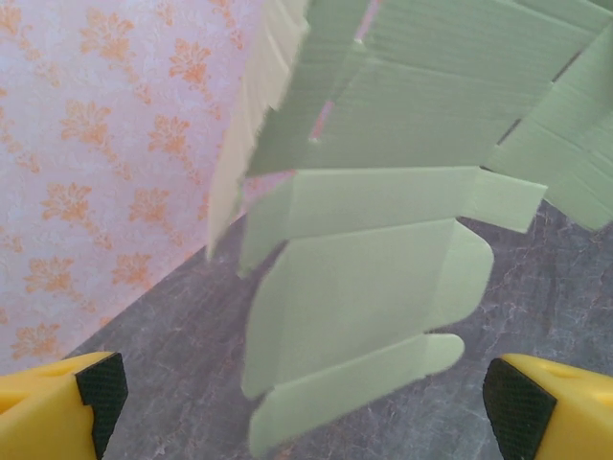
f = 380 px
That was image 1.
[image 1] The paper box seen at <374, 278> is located 6.2in from the end effector's fingertips.
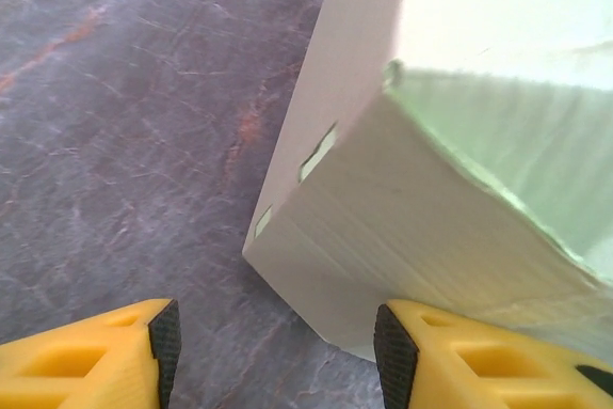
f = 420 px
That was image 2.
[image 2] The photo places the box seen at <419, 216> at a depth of 2.9in.
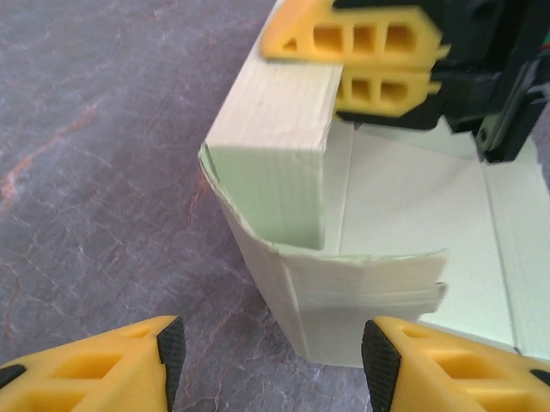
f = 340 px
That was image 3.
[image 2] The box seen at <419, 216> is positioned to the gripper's right.
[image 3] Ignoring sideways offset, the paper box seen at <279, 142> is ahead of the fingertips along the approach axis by 1.2in.
